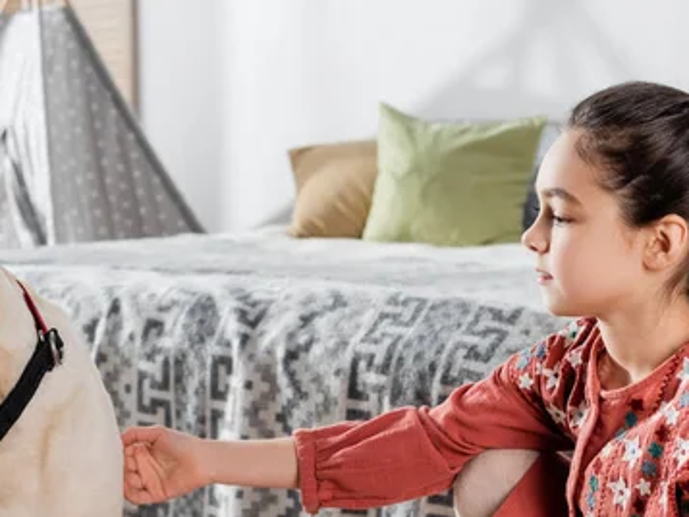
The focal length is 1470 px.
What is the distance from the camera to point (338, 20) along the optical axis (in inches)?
175

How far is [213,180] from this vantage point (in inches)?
193

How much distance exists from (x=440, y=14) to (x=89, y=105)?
103cm

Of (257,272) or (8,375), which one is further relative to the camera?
(257,272)

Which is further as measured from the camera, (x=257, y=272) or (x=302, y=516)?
(x=257, y=272)

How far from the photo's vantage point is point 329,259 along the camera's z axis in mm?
3085

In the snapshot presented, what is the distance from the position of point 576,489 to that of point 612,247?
25 centimetres

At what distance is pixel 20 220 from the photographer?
3.94 metres

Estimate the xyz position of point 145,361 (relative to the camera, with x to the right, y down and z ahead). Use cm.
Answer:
(-32, 17, 239)

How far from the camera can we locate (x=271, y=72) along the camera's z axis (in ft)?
15.3

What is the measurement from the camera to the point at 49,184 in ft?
12.9

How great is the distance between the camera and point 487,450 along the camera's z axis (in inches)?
59.9

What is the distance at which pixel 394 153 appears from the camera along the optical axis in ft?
12.3

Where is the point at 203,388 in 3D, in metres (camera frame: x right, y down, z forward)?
(-0.22, 0.21, 2.32)

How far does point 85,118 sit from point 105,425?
271 cm

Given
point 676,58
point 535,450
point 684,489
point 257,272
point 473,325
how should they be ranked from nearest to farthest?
1. point 684,489
2. point 535,450
3. point 473,325
4. point 257,272
5. point 676,58

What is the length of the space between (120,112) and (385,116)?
78cm

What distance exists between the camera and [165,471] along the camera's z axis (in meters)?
1.52

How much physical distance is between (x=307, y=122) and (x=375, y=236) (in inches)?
39.1

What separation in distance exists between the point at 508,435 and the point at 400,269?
134 centimetres

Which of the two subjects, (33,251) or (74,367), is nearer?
(74,367)

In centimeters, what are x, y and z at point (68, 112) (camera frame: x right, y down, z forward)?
(-76, -40, 401)

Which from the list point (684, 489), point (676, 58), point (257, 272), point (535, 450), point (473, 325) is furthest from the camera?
point (676, 58)
